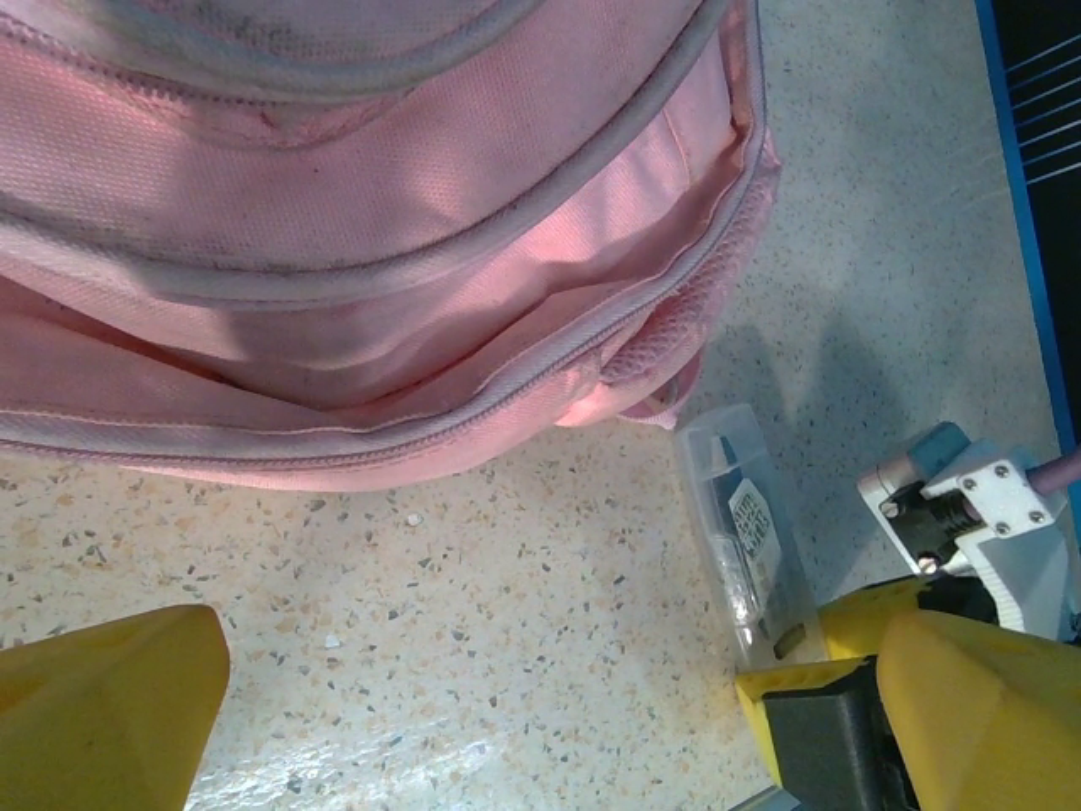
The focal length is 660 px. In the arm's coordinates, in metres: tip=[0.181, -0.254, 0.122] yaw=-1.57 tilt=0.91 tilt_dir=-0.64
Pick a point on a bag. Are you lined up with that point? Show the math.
Bag: at (328, 244)
Going straight down, the gripper lands at: (306, 595)
Error right in the picture ≈ -0.027 m (as if seen from straight overhead; perspective puts the point's pixel right of the landing spot)
Error up in the picture ≈ 0.066 m
Picture right, in the arm's axes = (cos(yaw), sin(yaw)) = (cos(-1.57), sin(-1.57)) = (0.001, -1.000)
Picture up, in the arm's axes = (-sin(yaw), cos(yaw)) = (1.000, 0.001)
Move = error right * picture right + error up * picture up = -0.027 * (0.001, -1.000) + 0.066 * (1.000, 0.001) = (0.066, 0.027) m
Target = tip + move = (0.181, -0.254) + (0.066, 0.027) = (0.247, -0.227) m
Length of the move = sqrt(0.066^2 + 0.027^2) = 0.071 m
Lined up (within 0.02 m)? 0.071 >= 0.02, so no
